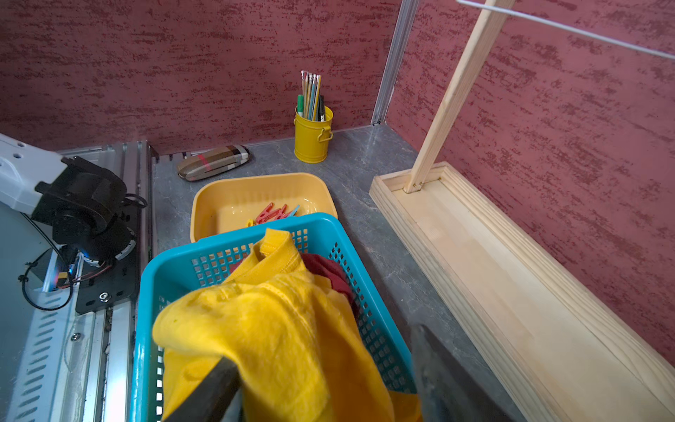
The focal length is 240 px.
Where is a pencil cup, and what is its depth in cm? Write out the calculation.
Pixel: (313, 134)
Opposite edges: (295, 136), (333, 134)
Span in pixels = √((333 − 295)² + (136 − 134)²) = 38 px
Real span ≈ 9.6 cm
Depth = focal length × real span / span in pixels = 240 × 9.6 / 38 = 60.6 cm
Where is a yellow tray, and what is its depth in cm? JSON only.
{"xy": [230, 201], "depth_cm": 48.6}
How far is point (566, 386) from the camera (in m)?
0.361
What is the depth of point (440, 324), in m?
0.402
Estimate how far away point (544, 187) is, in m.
0.493
